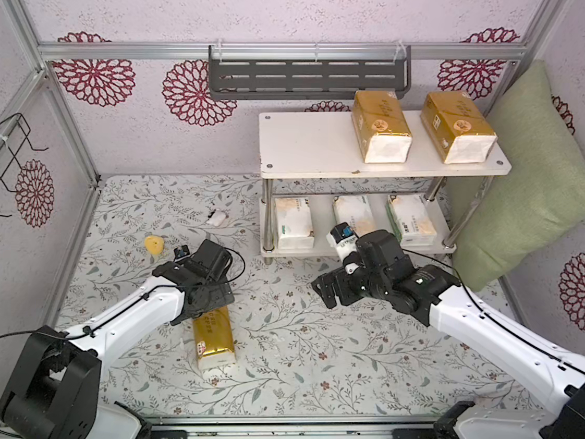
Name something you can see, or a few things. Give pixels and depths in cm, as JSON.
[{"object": "gold tissue pack", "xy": [382, 127], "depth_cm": 72.7}, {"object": "gold tissue pack", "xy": [460, 133], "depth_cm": 72.1}, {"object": "green pillow", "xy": [552, 183], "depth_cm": 74.1}]
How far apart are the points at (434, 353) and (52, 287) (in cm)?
97.7
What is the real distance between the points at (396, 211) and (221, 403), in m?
0.629
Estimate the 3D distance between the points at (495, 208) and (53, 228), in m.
1.098
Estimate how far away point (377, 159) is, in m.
0.764
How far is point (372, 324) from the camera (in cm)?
93.0
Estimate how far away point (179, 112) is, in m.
1.109
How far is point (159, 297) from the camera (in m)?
0.568
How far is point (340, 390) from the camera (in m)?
0.832
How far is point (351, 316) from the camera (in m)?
0.943
